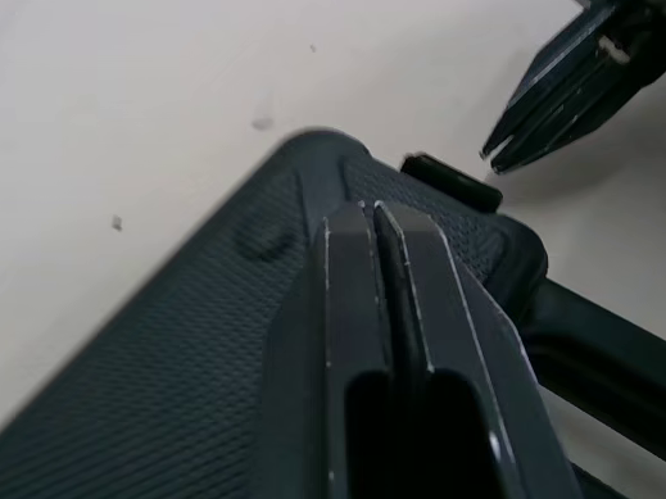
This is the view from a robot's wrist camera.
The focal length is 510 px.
How far does the small latch @ [451, 182] lie from the point of view of this shot? -> ~136 mm.
Is the surface at [528, 314] set back farther from the camera than the surface at [417, 250]? -> Yep.
Which has the larger distance to the camera, the surface at [555, 46] or the surface at [333, 289]? -> The surface at [555, 46].
In terms of distance from the camera, does the surface at [277, 272] exceed the surface at [508, 353]? -> Yep.
From this vantage point, how far off is the surface at [412, 397]? -> ~60 mm.
